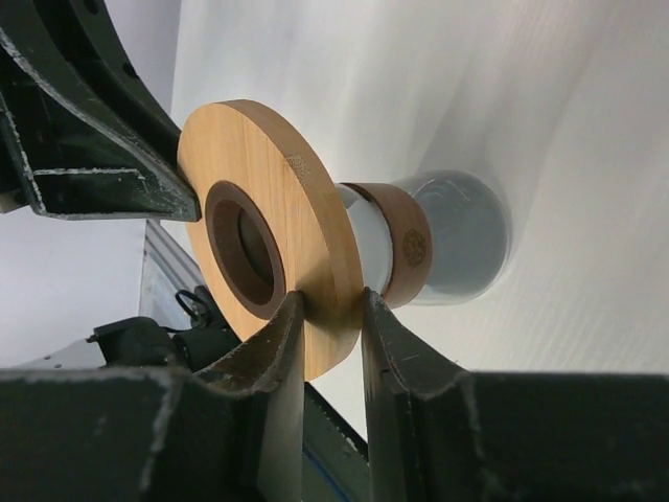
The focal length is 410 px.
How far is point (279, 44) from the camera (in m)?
0.40
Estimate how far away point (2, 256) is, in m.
0.58
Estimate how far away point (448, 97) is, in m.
0.27
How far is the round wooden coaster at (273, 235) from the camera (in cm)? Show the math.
Physical size ≈ 10.4 cm
Edges: (222, 102), (321, 373)
Size in the image = √((321 - 222)² + (373 - 102)²) = 289 px
Distance from the camera = focal length × physical size / size in the image = 410 × 10.4 / 289 = 14.8 cm
